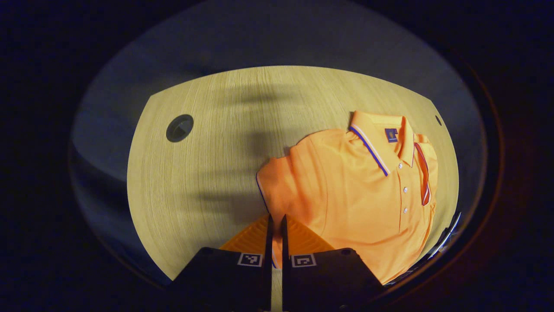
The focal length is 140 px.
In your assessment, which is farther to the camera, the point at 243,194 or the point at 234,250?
the point at 243,194

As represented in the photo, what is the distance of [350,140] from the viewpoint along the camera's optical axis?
19.2cm

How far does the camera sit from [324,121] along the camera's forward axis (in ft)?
0.687

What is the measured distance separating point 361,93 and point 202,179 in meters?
0.364

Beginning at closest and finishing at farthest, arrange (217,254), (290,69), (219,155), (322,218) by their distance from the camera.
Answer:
(217,254)
(322,218)
(219,155)
(290,69)

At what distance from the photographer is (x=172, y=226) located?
0.159m

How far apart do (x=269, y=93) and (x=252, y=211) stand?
0.219 m

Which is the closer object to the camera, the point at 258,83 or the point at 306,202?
the point at 306,202

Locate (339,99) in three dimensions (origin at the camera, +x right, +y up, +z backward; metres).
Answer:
(0.118, 0.130, -0.225)

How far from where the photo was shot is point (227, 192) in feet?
0.588

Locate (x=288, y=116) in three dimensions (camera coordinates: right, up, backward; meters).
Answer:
(0.018, 0.077, -0.210)

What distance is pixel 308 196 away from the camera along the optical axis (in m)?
0.164

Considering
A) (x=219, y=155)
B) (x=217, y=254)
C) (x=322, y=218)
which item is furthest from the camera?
(x=219, y=155)

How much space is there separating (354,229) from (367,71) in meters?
0.417

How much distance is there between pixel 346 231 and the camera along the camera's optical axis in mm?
156

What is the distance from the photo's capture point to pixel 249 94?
0.220 meters

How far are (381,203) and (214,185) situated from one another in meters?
0.261

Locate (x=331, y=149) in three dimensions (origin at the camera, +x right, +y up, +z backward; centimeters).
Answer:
(7.7, 1.5, -18.6)

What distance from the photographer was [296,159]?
17.8 cm

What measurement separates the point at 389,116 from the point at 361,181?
0.181m

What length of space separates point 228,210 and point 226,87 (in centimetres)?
24.8

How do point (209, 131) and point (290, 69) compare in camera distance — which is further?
point (290, 69)

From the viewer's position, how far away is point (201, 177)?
183 millimetres
